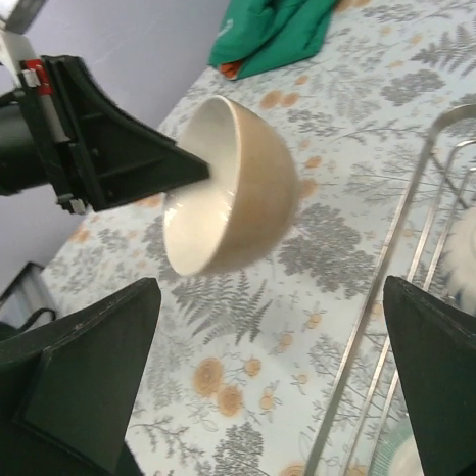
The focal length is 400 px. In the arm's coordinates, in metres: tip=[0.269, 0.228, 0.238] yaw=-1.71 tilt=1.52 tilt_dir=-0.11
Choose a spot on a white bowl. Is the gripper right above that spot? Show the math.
White bowl: pixel (227, 220)
Where the gripper would land: (427, 411)
Error right in the image ≈ -0.035 m
Error up in the image ≈ 0.056 m
Image right, in the arm's axes = (cos(yaw), sin(yaw)) = (cos(-1.71), sin(-1.71)) = (-0.139, -0.990)
Image up, in the arm's axes = (-sin(yaw), cos(yaw)) = (0.990, -0.139)
Move = error right × image right + error up × image up = -0.035 × (-0.139, -0.990) + 0.056 × (0.990, -0.139) = (0.060, 0.027) m
Goal = tip + move = (0.269, 0.228) + (0.060, 0.027) = (0.329, 0.255) m
Length of the move = √(0.060² + 0.027²) = 0.066 m
Lined up (within 0.02 m)? 0.066 ≥ 0.02, so no
